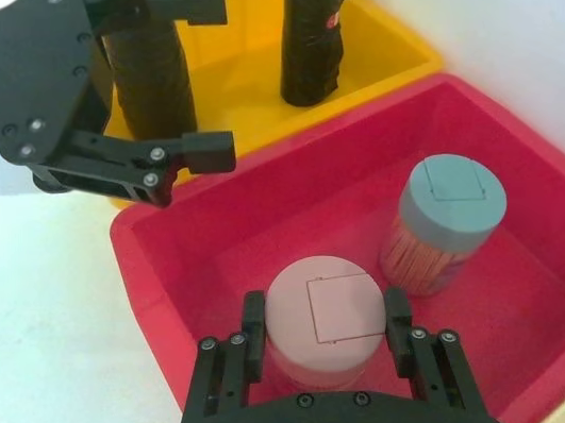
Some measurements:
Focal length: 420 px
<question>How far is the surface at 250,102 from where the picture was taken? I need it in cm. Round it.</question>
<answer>35</answer>
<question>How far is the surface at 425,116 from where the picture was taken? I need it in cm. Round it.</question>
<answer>29</answer>
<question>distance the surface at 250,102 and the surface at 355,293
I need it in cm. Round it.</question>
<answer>24</answer>
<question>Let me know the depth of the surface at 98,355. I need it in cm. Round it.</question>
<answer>24</answer>
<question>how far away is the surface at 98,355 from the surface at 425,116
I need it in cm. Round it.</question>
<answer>26</answer>
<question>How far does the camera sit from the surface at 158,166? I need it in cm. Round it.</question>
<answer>15</answer>
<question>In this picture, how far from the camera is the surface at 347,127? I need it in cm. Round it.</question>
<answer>25</answer>
